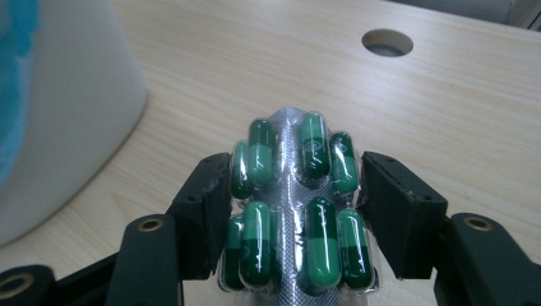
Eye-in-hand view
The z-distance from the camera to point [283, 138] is 9.8 cm.
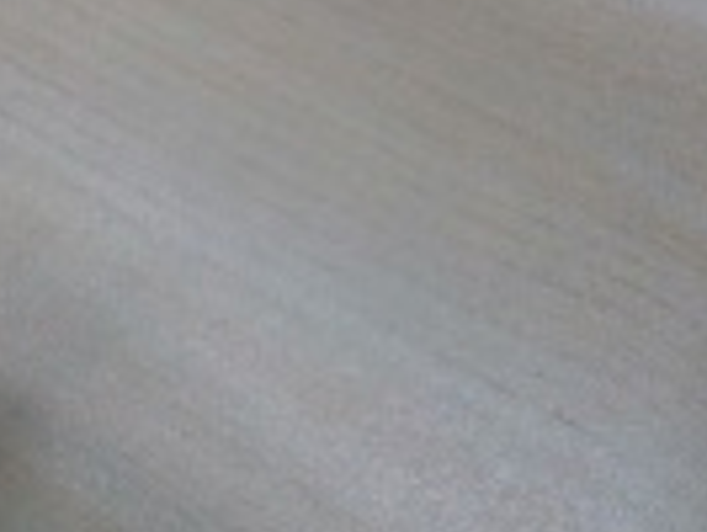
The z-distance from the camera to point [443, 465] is 10.9 cm.
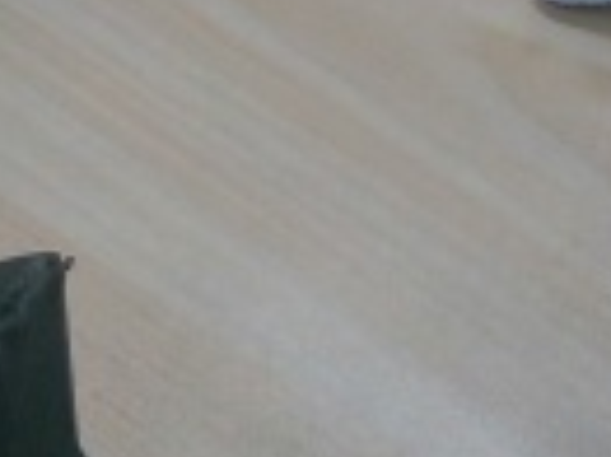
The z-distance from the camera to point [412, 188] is 14.8 cm.
